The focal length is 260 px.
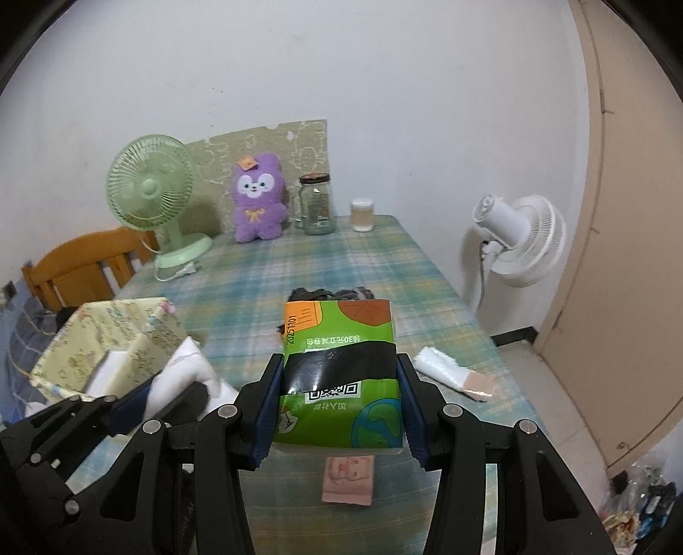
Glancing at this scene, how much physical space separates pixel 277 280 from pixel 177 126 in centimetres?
53.6

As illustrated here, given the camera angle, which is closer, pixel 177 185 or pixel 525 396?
pixel 525 396

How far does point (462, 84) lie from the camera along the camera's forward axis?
20.15 inches

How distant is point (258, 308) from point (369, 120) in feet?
1.79

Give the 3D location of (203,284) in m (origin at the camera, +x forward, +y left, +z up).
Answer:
(0.465, 0.264, 0.019)

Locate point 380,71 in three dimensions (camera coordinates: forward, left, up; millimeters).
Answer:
(492, -105, 577)

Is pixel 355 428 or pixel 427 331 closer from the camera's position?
pixel 355 428

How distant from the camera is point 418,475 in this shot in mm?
179

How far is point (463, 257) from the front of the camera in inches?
33.06

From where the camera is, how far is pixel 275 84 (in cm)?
49.0

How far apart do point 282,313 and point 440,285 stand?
0.26m

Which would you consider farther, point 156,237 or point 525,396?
point 156,237

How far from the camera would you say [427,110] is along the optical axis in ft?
1.84

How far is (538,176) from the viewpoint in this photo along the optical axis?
67.9 cm

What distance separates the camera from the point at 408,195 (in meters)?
0.70

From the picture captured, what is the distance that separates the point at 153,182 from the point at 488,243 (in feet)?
2.75

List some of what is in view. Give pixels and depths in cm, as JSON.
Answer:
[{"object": "green tissue pack", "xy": [340, 363], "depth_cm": 10.4}, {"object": "plaid tablecloth", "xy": [278, 265], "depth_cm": 50.4}]

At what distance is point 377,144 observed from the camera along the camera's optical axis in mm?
613
